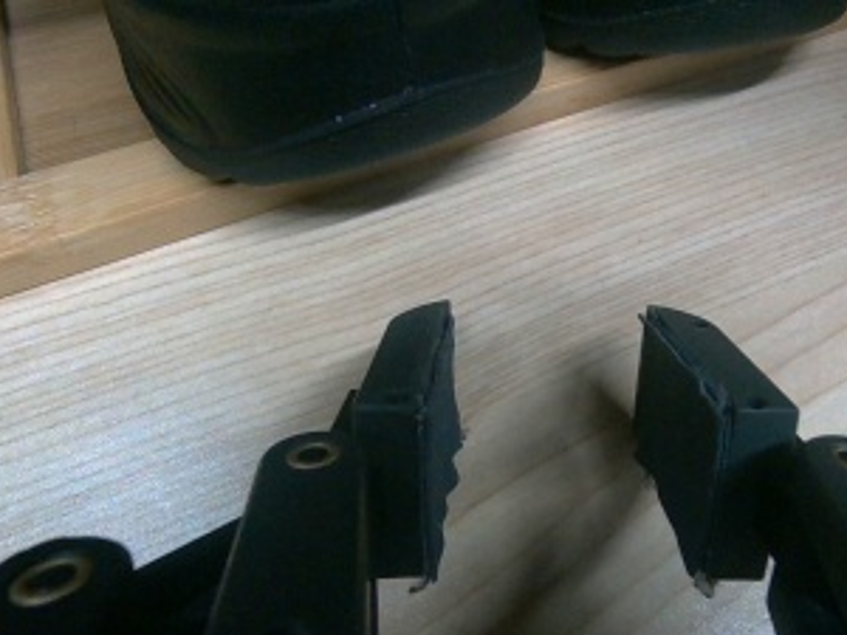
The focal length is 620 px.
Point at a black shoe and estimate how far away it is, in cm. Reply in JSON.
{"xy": [289, 88], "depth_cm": 9.7}
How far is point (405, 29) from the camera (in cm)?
9.5
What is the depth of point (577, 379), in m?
0.116
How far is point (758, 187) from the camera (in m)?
0.141
